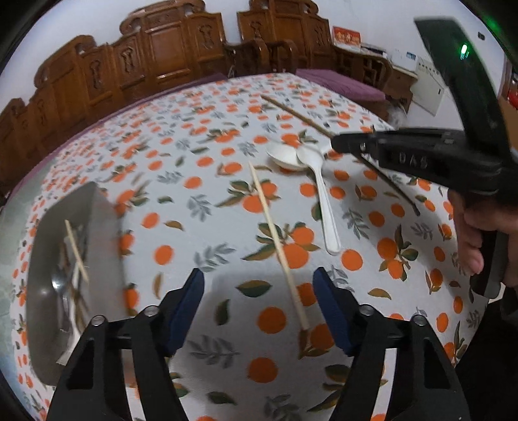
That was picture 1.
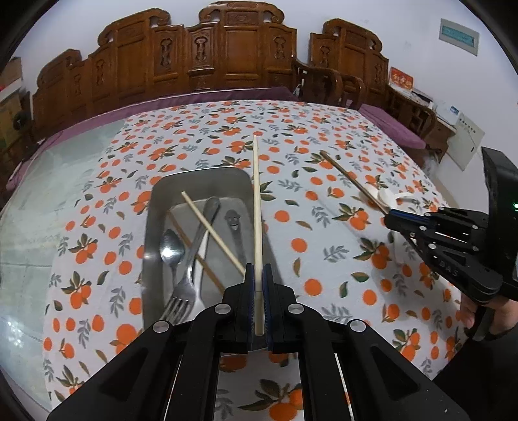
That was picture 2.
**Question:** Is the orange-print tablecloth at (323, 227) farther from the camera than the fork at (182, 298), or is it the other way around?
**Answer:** The orange-print tablecloth lies farther out.

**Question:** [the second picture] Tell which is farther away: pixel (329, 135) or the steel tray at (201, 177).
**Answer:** Probably pixel (329, 135).

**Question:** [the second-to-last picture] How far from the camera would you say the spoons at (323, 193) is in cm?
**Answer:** I'd estimate 20.3 cm.

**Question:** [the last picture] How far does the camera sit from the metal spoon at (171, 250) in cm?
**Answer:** Maybe 21.4 cm.

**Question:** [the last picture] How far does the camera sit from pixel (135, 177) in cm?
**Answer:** I'd say 30.5 cm.

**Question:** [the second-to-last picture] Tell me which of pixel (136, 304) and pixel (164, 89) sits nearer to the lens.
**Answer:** Pretty sure it's pixel (136, 304).

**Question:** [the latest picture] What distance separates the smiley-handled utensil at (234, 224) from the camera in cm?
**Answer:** Estimated at 25.5 cm.

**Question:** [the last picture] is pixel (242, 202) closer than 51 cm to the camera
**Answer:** yes

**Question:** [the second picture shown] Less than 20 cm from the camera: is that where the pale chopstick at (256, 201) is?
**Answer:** yes

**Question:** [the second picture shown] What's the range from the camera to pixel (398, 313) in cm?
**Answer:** Depth: 18.8 cm.

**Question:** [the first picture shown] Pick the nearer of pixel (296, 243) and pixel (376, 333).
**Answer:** Pixel (376, 333) sits closer.

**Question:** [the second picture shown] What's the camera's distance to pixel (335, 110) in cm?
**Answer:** 60.3 cm.

